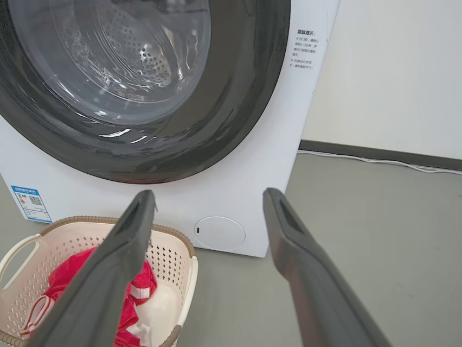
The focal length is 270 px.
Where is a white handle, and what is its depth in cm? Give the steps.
Location: (196, 264)
Endpoints: (181, 326), (196, 258)
Span in the image = √((196 - 181)² + (326 - 258)²) = 70 px
Physical span ≈ 10.5 cm
Depth = focal length × physical span / span in the image = 270 × 10.5 / 70 = 40.5 cm
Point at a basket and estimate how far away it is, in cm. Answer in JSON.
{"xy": [72, 234], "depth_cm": 51.9}
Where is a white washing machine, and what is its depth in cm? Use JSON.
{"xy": [142, 58], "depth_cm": 44.0}
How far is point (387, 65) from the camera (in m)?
0.798
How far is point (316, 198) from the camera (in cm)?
79.3
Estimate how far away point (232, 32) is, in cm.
33.4
